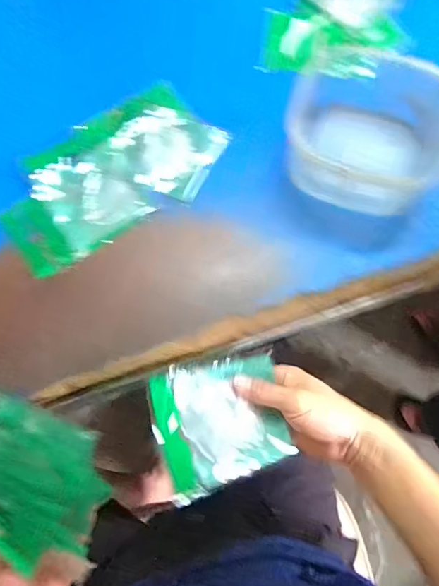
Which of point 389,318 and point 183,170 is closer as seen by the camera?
point 183,170

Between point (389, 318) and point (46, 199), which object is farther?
point (389, 318)

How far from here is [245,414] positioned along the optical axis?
400 millimetres

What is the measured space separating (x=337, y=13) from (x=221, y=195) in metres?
0.300

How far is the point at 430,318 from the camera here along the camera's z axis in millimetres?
1177

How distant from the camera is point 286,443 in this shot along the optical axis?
0.405 m

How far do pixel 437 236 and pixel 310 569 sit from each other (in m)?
0.401

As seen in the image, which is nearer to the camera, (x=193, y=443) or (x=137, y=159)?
(x=193, y=443)

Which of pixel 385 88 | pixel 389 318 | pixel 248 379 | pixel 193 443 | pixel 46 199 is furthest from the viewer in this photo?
pixel 389 318

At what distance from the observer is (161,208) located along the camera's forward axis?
19.57 inches

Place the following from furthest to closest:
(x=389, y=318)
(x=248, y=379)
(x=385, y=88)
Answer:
(x=389, y=318) > (x=385, y=88) > (x=248, y=379)

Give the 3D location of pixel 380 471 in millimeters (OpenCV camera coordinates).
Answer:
(146, 164, 377)

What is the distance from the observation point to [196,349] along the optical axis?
0.430 m

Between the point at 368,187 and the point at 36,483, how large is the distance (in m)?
0.467

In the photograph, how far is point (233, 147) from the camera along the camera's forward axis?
20.00 inches

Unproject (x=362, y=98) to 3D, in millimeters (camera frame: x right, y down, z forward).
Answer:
(172, -233, 531)

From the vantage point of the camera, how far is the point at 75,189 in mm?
484

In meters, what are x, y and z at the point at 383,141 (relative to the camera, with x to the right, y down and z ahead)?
(0.195, -0.178, 0.519)

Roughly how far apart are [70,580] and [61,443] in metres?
0.153

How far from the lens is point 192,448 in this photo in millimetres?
369

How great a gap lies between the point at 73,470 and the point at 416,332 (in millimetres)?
1100

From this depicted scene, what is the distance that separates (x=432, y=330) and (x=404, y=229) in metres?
0.783

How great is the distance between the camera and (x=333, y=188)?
0.527m
